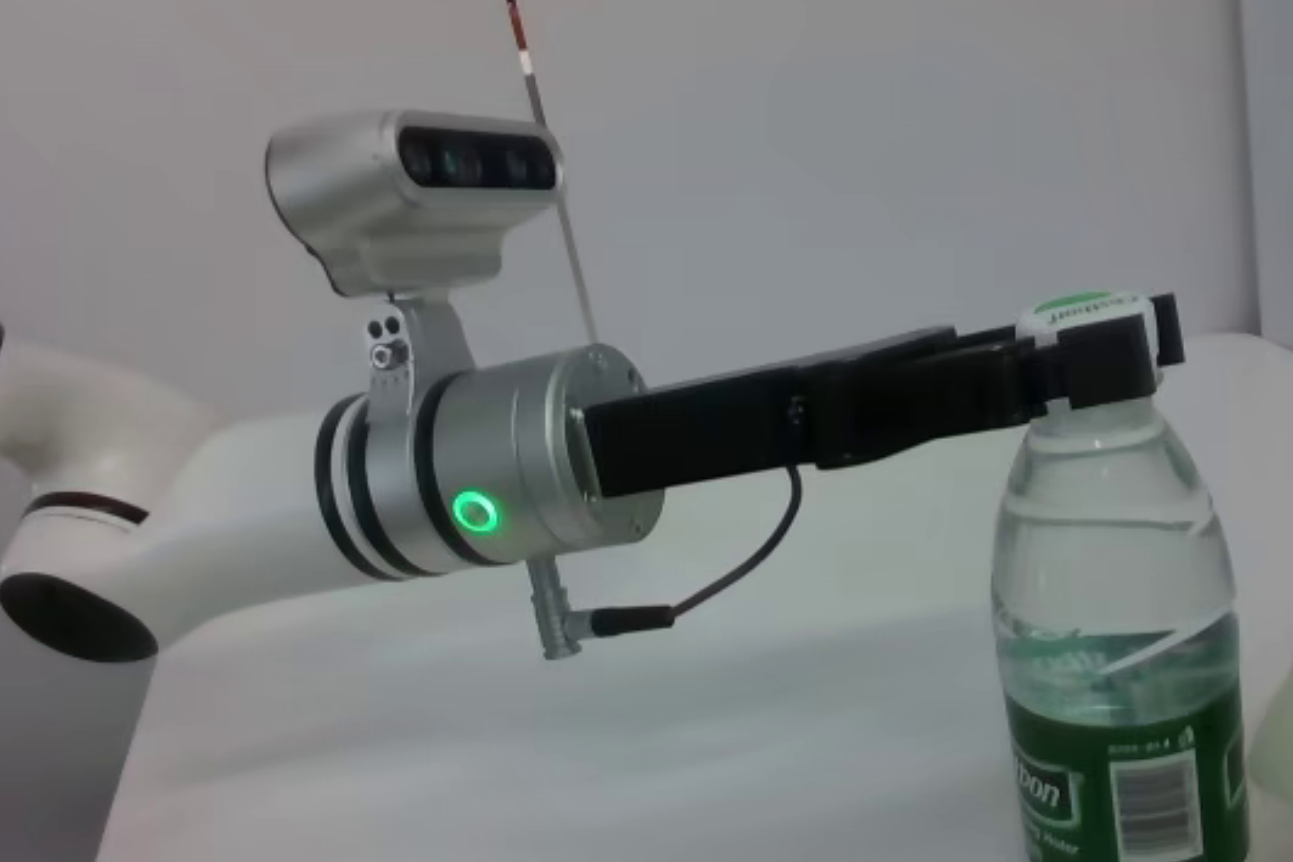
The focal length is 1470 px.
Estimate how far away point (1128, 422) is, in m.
0.344
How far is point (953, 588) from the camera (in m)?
0.612
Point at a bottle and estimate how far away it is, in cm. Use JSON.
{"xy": [1114, 588], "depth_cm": 34.9}
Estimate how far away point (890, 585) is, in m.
0.623
